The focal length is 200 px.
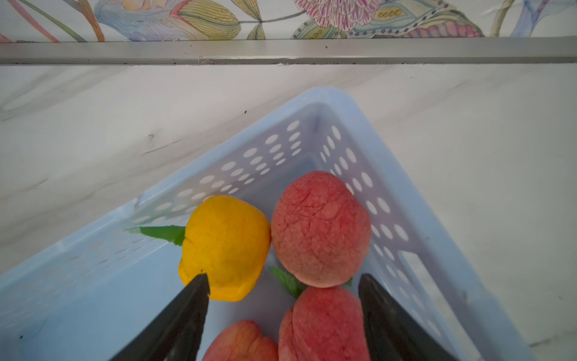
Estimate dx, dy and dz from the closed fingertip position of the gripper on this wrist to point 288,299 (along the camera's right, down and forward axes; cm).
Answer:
(0.5, 3.9, 5.9)

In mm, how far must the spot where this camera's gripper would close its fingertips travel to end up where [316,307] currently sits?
40

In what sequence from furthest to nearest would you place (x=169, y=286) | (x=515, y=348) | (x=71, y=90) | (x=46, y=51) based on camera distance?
(x=46, y=51), (x=71, y=90), (x=169, y=286), (x=515, y=348)

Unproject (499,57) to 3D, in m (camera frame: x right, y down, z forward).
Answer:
(0.205, -0.101, 0.189)

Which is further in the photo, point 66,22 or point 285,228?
point 66,22

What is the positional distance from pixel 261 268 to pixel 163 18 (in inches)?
9.85

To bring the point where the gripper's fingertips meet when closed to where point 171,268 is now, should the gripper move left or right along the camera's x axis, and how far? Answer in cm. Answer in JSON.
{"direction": "left", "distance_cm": 9.2}

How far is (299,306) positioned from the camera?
127mm

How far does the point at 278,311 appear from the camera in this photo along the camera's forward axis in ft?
0.502

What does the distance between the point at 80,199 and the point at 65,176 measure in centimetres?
2.9

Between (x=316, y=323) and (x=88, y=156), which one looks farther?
(x=88, y=156)

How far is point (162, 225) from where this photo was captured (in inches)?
5.09

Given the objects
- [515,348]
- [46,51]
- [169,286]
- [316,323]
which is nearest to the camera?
[515,348]

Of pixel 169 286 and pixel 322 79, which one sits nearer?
pixel 169 286

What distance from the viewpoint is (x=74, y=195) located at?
0.641 ft

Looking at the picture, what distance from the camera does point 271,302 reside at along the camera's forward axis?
0.507 feet

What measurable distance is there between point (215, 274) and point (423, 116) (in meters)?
0.199

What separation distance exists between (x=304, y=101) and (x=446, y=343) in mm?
140

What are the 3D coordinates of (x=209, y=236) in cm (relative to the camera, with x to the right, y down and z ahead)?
(-4.0, 3.3, 11.2)

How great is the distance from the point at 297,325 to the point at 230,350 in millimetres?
43

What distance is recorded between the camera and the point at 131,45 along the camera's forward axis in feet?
0.755

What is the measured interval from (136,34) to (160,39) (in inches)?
1.03

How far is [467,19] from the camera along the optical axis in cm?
20.2

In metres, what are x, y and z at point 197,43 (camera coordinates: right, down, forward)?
(-0.094, -0.135, 0.226)

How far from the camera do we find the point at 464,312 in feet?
0.255

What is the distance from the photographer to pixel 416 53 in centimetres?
20.2

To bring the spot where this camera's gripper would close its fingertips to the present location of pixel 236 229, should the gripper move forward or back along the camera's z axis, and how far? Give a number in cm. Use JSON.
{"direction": "forward", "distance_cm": 2.1}
